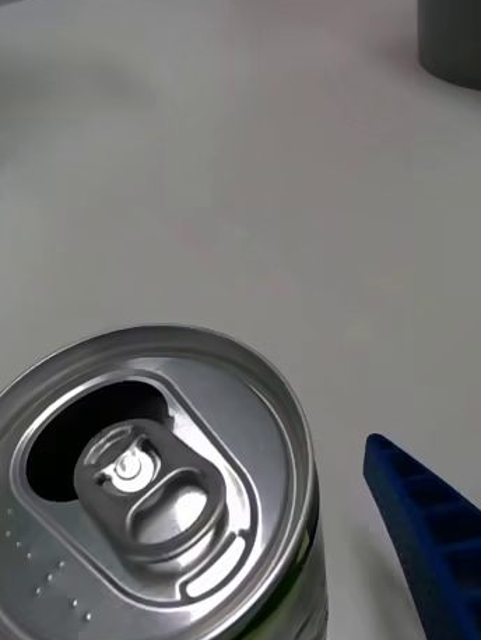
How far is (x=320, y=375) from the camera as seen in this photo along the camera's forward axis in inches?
8.43

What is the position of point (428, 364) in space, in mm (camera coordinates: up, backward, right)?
(-16, -212, 71)

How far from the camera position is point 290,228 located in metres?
0.285

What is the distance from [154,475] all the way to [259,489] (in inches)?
0.56

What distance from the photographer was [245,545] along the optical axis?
2.68 inches

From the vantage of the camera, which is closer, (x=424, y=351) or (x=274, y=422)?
(x=274, y=422)

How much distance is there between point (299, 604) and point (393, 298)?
0.179 metres

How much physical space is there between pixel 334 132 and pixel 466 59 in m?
0.103

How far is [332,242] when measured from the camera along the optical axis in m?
0.272

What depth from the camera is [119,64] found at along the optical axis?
19.46 inches

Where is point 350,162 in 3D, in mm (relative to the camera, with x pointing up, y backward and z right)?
(92, -324, 64)

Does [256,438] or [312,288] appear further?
[312,288]

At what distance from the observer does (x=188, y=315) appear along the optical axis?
0.245 metres

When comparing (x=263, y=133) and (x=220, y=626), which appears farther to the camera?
(x=263, y=133)

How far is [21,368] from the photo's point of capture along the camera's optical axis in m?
0.227

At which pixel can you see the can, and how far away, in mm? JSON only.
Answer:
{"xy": [136, 506], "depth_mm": 71}

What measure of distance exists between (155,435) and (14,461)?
0.021m

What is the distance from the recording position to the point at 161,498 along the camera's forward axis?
0.073 meters
